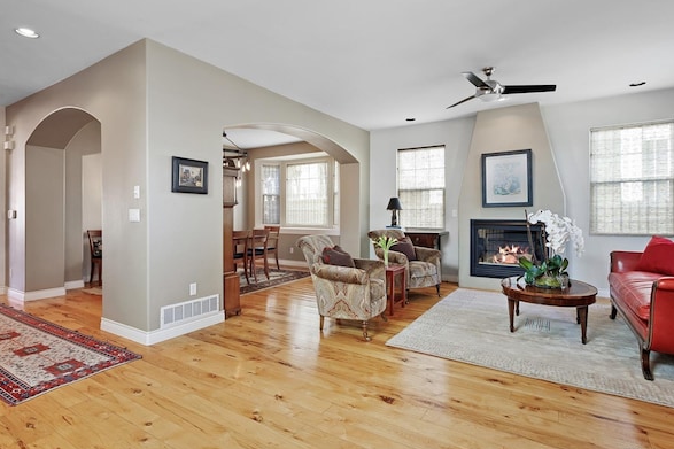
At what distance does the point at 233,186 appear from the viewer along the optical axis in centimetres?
438

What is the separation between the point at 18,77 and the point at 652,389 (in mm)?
6772

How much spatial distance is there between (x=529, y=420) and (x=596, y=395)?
2.17ft

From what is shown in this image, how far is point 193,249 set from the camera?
369cm

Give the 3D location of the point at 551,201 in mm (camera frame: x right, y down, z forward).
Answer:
(3162, -343, 5297)

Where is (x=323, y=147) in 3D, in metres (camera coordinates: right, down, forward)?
(-0.26, -1.41, 6.44)

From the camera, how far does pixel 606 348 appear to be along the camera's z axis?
3.21 meters

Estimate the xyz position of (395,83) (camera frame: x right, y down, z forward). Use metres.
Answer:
(0.74, -1.81, 4.52)

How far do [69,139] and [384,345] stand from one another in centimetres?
521

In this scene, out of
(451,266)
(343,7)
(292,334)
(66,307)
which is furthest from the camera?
(451,266)

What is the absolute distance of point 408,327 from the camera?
12.4ft

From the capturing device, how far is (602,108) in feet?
17.1

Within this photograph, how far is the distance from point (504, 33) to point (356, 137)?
370cm

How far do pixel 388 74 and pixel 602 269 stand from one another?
4.23 m

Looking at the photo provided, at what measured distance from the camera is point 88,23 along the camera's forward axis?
298cm

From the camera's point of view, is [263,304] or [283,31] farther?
[263,304]

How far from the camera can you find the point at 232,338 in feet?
11.4

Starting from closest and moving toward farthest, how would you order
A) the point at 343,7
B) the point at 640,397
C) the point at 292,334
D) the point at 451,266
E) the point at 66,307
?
the point at 640,397
the point at 343,7
the point at 292,334
the point at 66,307
the point at 451,266

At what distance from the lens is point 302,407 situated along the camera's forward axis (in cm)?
225

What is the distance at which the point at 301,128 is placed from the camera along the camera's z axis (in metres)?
5.30

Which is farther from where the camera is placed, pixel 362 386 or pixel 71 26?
pixel 71 26

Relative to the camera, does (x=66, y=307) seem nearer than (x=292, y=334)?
No

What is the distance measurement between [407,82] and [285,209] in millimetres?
5033
